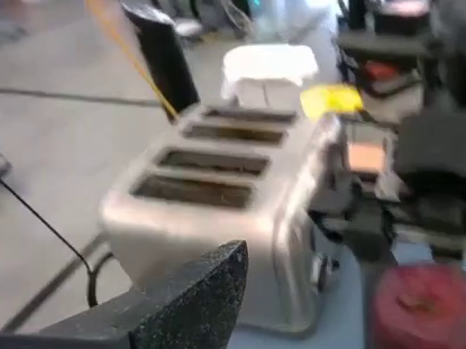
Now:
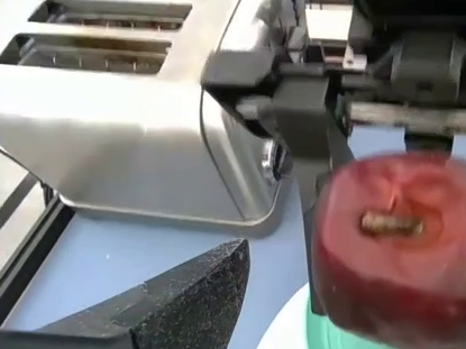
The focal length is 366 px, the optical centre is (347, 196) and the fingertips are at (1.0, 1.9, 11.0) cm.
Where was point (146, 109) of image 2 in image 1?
[231, 231]
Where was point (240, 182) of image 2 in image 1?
[292, 294]
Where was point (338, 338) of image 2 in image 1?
out of view
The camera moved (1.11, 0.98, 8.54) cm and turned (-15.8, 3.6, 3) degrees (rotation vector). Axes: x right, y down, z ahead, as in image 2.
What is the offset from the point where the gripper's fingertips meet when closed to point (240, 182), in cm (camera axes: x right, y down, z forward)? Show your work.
In image 1: (292, 294)
Lens distortion: small
Corrected for the turn = (292, 294) rotated by (15.8, -3.6, -3) degrees = (273, 195)
Shift in x = 273 - 240 = 33 px
Pixels from centre = 273 - 347 = -74 px
Depth = (focal length · move right - pixels from centre · move ahead) / shift = (366 · 1.11 - (-74) · 8.54) / 33 = (406.26 - (-631.96)) / 33 = 1038.22 / 33 = 31.5 cm
Right of the camera = (x - centre x) · depth / focal length = (240 - 347) · 31.5 / 366 = -9.2 cm
Down from the camera = (y - centre y) · depth / focal length = (182 - 196) · 31.5 / 366 = -1.2 cm
Offset = (right, down, depth) - fingertips = (-9.2, -1.2, 31.5) - (1.0, 1.9, 11.0) = (-10.2, -3.1, 20.5) cm
Between the fingers? no
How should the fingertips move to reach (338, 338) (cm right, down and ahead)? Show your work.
In image 1: out of view, so can't triangulate
Depth ≈ 33.2 cm
Right of the camera = (x - centre x) · depth / focal length = (338 - 347) · 33.2 / 366 = -0.8 cm
Down from the camera = (y - centre y) · depth / focal length = (338 - 196) · 33.2 / 366 = 12.9 cm
Offset = (right, down, depth) - fingertips = (-0.8, 12.9, 33.2) - (1.0, 1.9, 11.0) = (-1.8, 11.0, 22.2) cm
Between the fingers? no
